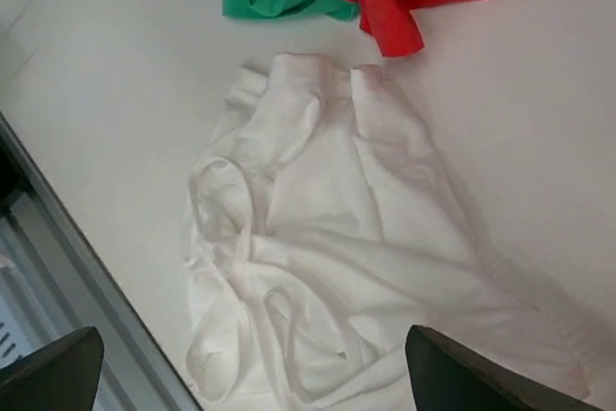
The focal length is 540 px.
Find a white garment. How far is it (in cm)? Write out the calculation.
Location: (331, 241)
Endpoints: (190, 377), (457, 203)
Size in the image = √((457 - 190)² + (377 - 203)²) = 319 px
True size ≈ 20.5 cm
Depth = focal length · true size / size in the image = 540 · 20.5 / 319 = 34.7 cm
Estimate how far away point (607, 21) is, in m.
0.30
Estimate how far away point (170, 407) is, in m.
0.38
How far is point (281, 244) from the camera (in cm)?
33.5
